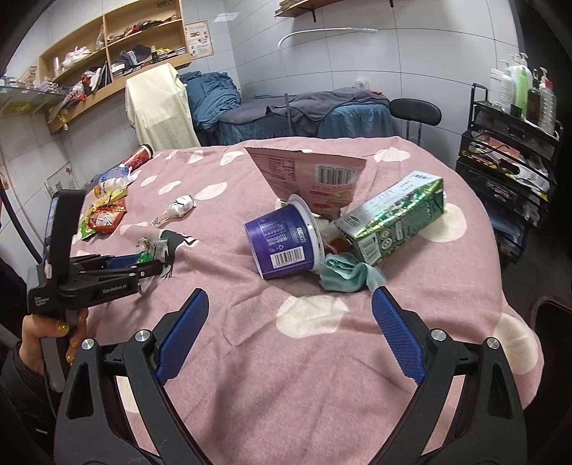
proximity winner pixel <424, 140> vs pixel <236, 60>: pixel <424, 140>
pixel <154, 180> camera depth: 0.60 m
camera proximity pixel <202, 411> vs pixel <316, 135>: pixel <202, 411>
